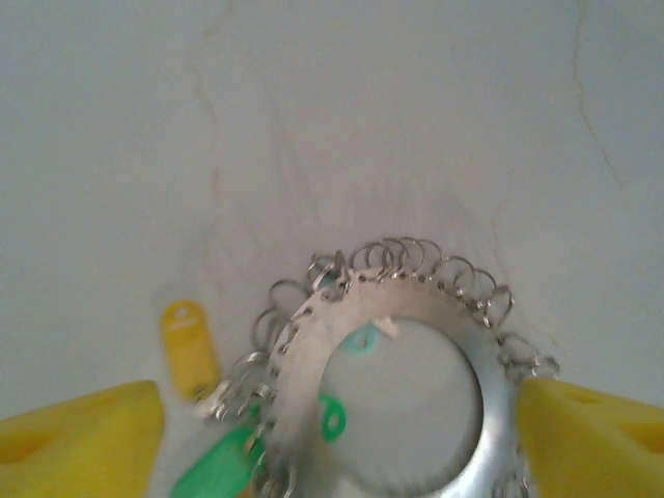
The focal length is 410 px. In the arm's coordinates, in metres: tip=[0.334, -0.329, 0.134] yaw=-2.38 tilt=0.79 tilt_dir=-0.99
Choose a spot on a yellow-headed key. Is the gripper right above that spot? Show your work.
Yellow-headed key: at (189, 347)
Going straight down, the gripper lands at: (298, 392)
Gap right in the image ≈ -0.053 m
Gap up in the image ≈ 0.021 m
Image right, in the arm's axes = (cos(yaw), sin(yaw)) = (cos(-2.38), sin(-2.38)) = (-0.724, -0.690)
Image up, in the arm's axes = (-sin(yaw), cos(yaw)) = (0.690, -0.724)
Move = gap right · image right + gap up · image up = -0.053 · (-0.724, -0.690) + 0.021 · (0.690, -0.724) = (0.053, 0.021) m
Target = tip + move = (0.334, -0.329) + (0.053, 0.021) = (0.387, -0.308) m
Distance to move = √(0.053² + 0.021²) = 0.057 m
Lined up (within 0.02 m)? 0.057 ≥ 0.02, so no
